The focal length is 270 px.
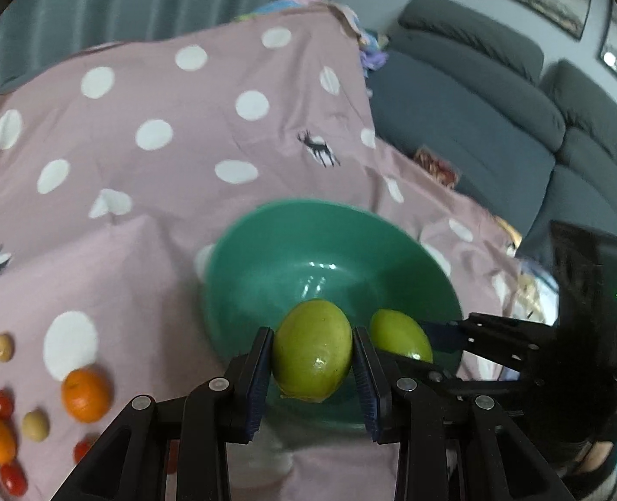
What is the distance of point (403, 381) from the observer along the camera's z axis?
77 millimetres

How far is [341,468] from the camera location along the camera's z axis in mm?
140

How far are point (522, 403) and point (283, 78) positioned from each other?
60.5 cm

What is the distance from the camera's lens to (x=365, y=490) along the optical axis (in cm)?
13.8

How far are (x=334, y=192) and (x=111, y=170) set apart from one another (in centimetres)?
36.9

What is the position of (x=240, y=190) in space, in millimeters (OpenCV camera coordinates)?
(-94, -84, 359)

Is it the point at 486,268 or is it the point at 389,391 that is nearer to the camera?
the point at 389,391

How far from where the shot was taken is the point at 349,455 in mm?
140

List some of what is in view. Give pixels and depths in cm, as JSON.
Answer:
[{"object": "pink polka-dot sheet", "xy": [163, 164], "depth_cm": 35.7}, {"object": "grey sofa", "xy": [509, 112], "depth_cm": 55.8}]

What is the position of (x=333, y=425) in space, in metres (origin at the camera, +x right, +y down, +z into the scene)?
(0.012, 0.084, 0.109)

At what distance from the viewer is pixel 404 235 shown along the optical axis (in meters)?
0.247

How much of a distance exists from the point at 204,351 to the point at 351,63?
65.2 centimetres

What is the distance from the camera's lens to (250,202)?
34.6cm

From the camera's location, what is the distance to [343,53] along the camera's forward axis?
499mm

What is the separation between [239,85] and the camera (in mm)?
454

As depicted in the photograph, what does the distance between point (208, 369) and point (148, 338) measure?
62 millimetres

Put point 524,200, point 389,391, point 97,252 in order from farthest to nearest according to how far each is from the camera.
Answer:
point 524,200 → point 97,252 → point 389,391
